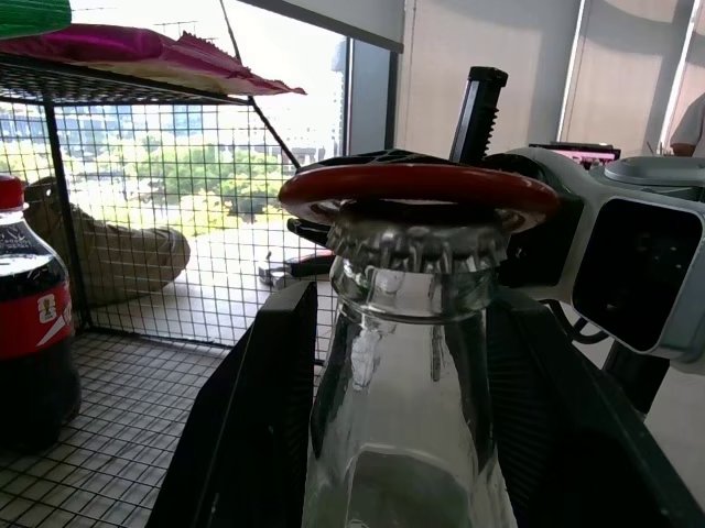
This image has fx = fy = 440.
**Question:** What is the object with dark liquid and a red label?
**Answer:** A bottle of cola

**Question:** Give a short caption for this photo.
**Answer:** A clear glass bottle stands between black gripper jaws, beside a wire mesh rack near a bright window.

**Question:** Is the crown cap at pixel (415,244) further away from the camera than point (567,255)? True or false?
**Answer:** False.

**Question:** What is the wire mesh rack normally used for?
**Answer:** Holding or storing items

